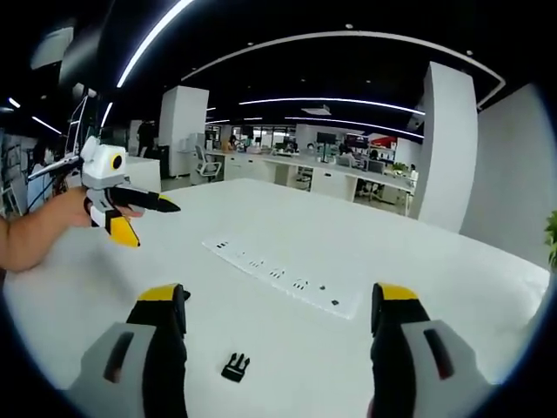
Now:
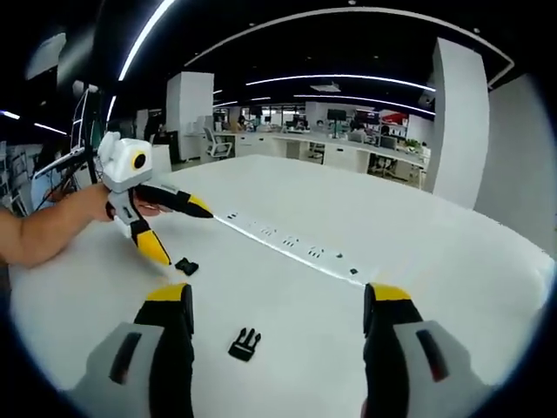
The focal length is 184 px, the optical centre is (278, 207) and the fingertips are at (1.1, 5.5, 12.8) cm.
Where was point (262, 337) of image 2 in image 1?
[251, 361]
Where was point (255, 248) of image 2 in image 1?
[243, 279]
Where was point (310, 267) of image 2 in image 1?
[295, 299]
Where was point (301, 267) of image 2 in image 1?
[287, 299]
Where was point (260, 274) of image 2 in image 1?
[248, 304]
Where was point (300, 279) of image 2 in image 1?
[286, 310]
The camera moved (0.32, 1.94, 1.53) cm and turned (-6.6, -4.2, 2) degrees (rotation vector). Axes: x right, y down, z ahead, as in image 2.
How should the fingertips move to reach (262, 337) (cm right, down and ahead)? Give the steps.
In image 1: (251, 361)
Lens distortion: too large to triangulate
Depth by eye: about 13.4 cm
Right of the camera: about -1.4 cm
Down from the camera: about 11.5 cm
From the fingertips = (right, down, depth) - fingertips = (-1.4, 11.5, 13.4) - (1.1, 5.5, 12.8) = (-2.5, 6.0, 0.6) cm
Between the fingers? no
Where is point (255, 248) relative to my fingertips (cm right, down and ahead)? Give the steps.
In image 1: (243, 279)
Lens distortion: small
Corrected for the turn = (243, 279) rotated by (6.6, 4.2, -2) degrees = (260, 256)
Shift in y = 256 - 248 = 8 px, too small to triangulate
Depth by eye: about 25.2 cm
Right of the camera = (x - centre x) * depth / focal length = (255 - 278) * 25.2 / 184 = -3.1 cm
Down from the camera = (y - centre y) * depth / focal length = (248 - 207) * 25.2 / 184 = 5.6 cm
From the fingertips = (right, down, depth) - fingertips = (-3.1, 5.6, 25.2) - (1.1, 5.5, 12.8) = (-4.2, 0.1, 12.4) cm
Between the fingers? no
